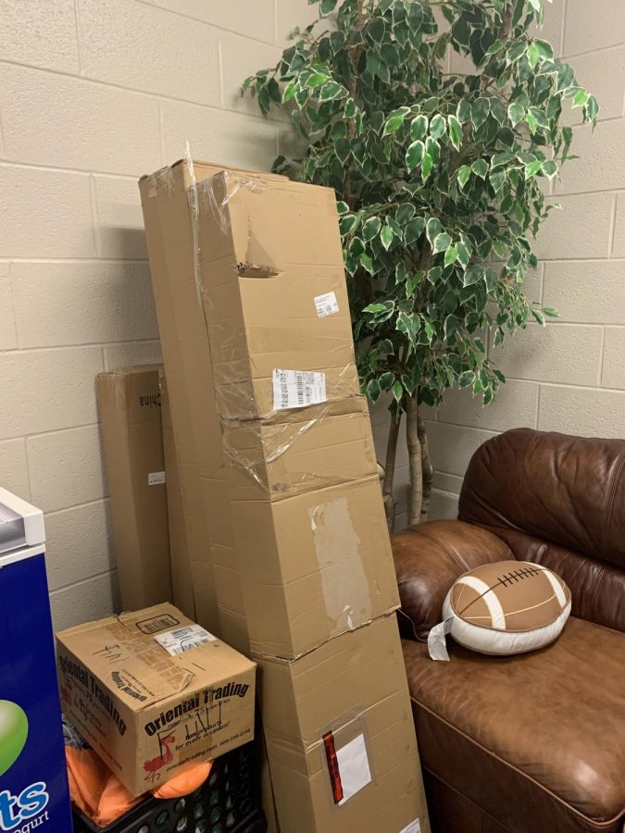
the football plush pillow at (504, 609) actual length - 1.1 ft
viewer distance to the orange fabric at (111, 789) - 5.7 ft
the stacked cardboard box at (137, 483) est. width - 0.4 ft
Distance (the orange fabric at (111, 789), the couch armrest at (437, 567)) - 3.1 ft
